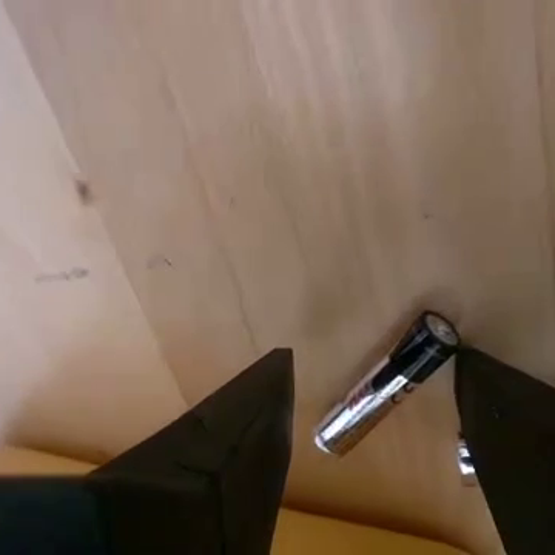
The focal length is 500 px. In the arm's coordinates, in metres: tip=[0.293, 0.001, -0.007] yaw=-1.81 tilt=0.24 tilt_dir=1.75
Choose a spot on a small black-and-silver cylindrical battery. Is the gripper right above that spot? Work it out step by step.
Small black-and-silver cylindrical battery: pixel (386, 386)
Where the gripper would land: (387, 369)
Error right in the image ≈ 0.001 m
Error up in the image ≈ 0.001 m
Image right, in the arm's axes = (cos(yaw), sin(yaw)) = (cos(-1.81), sin(-1.81)) = (-0.237, -0.972)
Image up, in the arm's axes = (-sin(yaw), cos(yaw)) = (0.972, -0.237)
Move = error right · image right + error up · image up = 0.001 · (-0.237, -0.972) + 0.001 · (0.972, -0.237) = (0.001, -0.001) m
Target = tip + move = (0.293, 0.001) + (0.001, -0.001) = (0.294, 0.000) m
Distance to move = √(0.001² + (-0.001)²) = 0.001 m
Lined up (within 0.02 m)? 0.001 < 0.02, so yes
